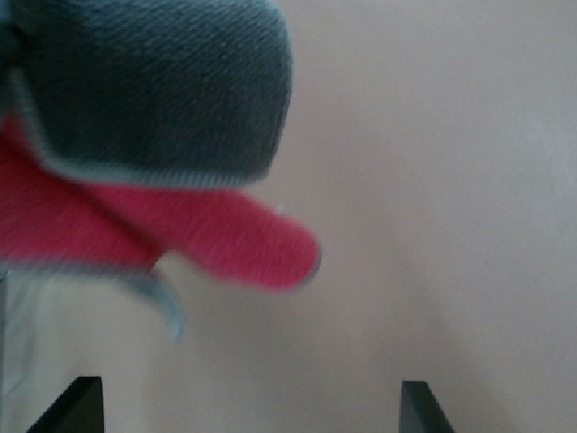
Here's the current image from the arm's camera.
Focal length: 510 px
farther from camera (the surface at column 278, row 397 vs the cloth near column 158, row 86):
surface at column 278, row 397
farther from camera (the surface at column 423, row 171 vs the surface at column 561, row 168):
surface at column 423, row 171
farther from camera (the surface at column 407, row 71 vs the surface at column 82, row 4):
surface at column 407, row 71
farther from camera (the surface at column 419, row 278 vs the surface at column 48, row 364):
surface at column 48, row 364
